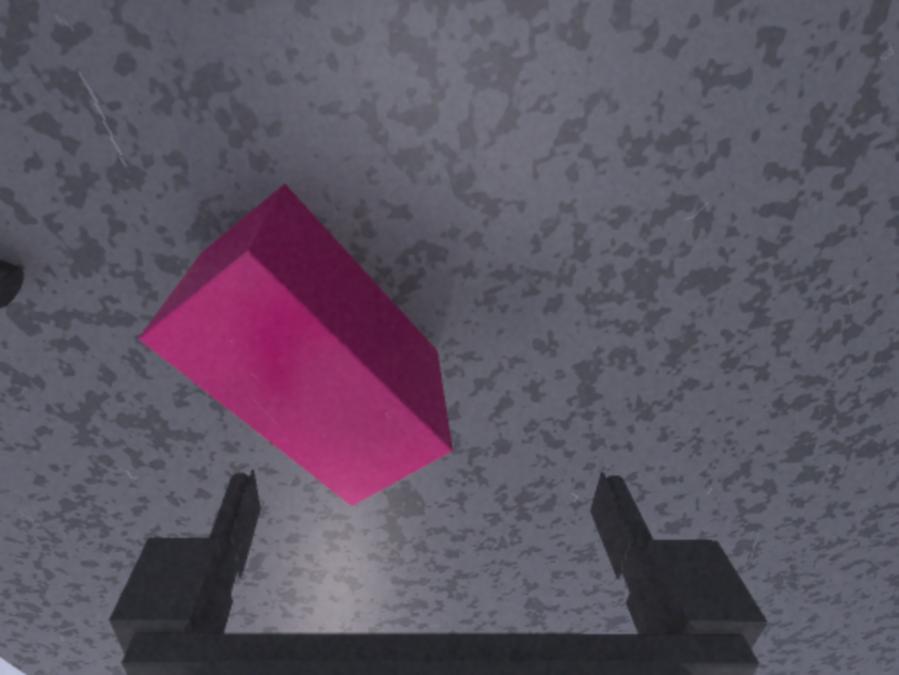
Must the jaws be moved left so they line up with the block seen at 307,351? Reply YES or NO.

YES

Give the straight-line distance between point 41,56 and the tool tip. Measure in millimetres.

174 millimetres

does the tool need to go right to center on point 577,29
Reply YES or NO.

YES

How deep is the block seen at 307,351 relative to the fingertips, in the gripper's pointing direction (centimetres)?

2.1 centimetres

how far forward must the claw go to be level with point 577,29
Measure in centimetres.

7.7 centimetres

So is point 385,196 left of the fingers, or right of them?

left

